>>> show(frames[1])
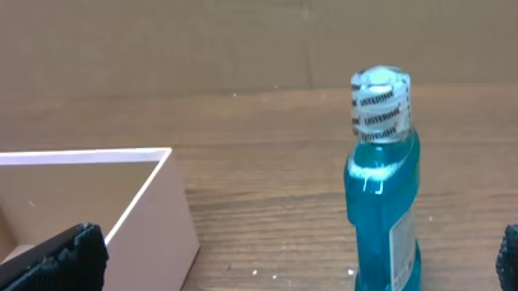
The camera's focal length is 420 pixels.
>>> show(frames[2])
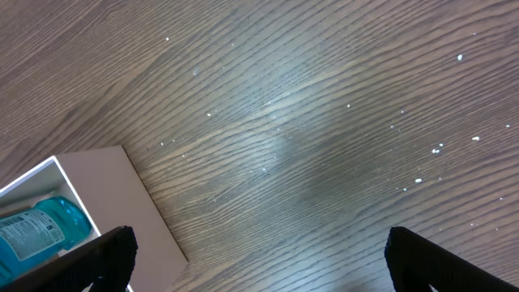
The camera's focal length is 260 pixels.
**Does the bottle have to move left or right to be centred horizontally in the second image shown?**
right

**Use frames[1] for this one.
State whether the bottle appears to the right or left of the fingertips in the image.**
right

